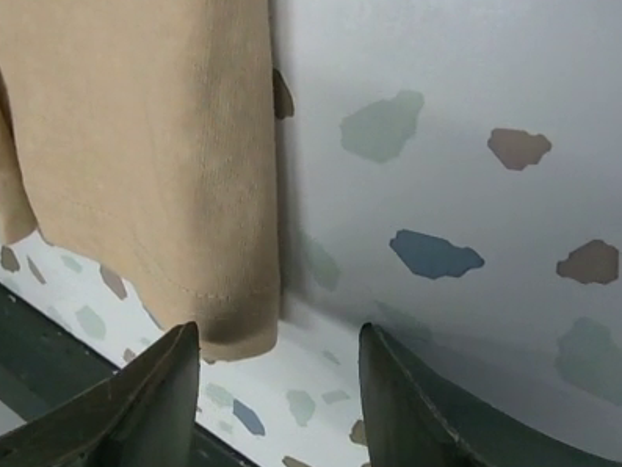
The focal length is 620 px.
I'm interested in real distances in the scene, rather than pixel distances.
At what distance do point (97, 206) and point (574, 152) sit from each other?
0.423 feet

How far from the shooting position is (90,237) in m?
0.188

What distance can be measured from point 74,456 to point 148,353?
0.161ft

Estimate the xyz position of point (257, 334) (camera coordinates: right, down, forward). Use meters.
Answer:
(-0.014, 0.026, 0.156)

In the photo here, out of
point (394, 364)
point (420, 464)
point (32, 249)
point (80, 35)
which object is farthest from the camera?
point (32, 249)

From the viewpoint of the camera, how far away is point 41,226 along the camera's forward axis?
0.197 metres

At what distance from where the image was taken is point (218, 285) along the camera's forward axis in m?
0.146

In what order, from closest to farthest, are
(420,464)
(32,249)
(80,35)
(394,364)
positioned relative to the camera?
(420,464) → (394,364) → (80,35) → (32,249)

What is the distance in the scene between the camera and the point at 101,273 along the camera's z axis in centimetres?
21.4

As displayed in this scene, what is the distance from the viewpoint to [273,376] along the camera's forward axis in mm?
184

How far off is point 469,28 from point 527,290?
0.050 meters

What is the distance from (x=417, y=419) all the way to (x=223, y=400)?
0.135 metres

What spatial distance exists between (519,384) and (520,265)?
0.031 m

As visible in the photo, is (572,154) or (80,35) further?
(80,35)

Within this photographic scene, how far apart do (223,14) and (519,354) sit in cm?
8.9

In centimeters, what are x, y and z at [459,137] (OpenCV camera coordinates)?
(2.6, -1.7, 11.1)

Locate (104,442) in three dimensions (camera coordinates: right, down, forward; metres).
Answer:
(-0.026, 0.026, 0.074)

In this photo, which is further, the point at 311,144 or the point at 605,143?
the point at 311,144

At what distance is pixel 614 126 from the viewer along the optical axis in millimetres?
96

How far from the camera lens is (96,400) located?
3.65 inches

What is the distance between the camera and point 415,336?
5.57 inches

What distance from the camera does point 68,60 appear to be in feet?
0.511

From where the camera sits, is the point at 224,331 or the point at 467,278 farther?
the point at 224,331
